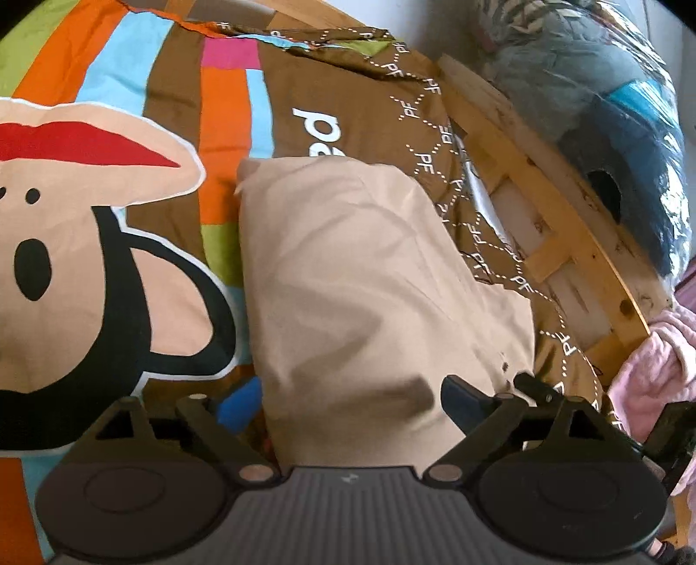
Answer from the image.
In the actual world, the spot at x=355, y=47 is how far from the spot at x=125, y=325 in cm? Leave out the unit. 55.3
For this image, determine the depth of the spot at x=160, y=121. Use cm. Leave out the unit. 24.9
Work out whether the spot at x=185, y=355 or the spot at x=587, y=333 is the more distant one. spot at x=587, y=333
